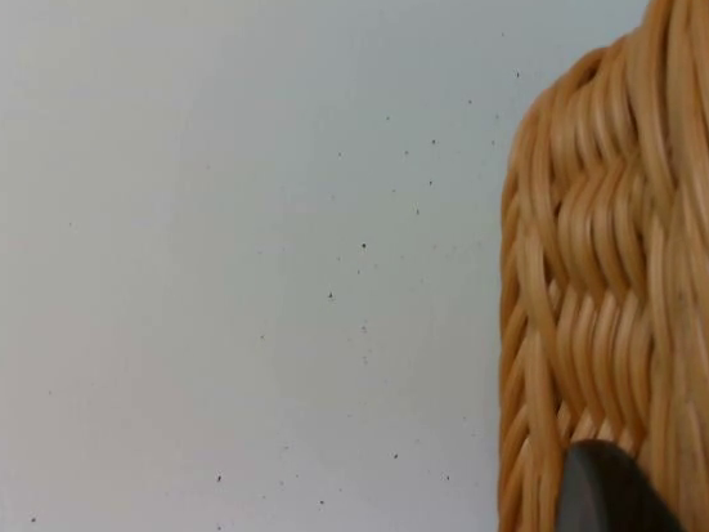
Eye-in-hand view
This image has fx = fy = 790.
[request] How far away from the viewer does the surface at <92, 65> sit (cm)? Digits only.
[reply] 24.1
[request] Estimate the distance between the camera and the surface at <107, 128>. (Unit: cm) Digits only.
[reply] 24.0
[request] Estimate how far from the lens the surface at <243, 411> is. (Unit: cm) Digits only.
[reply] 24.8
[request] Is the separation between the surface at <59, 416> and the camera under 60 centimeters?
[reply] Yes
[request] How far off is the surface at <146, 268> from whoever took this picture (cm)? Digits only.
[reply] 24.0
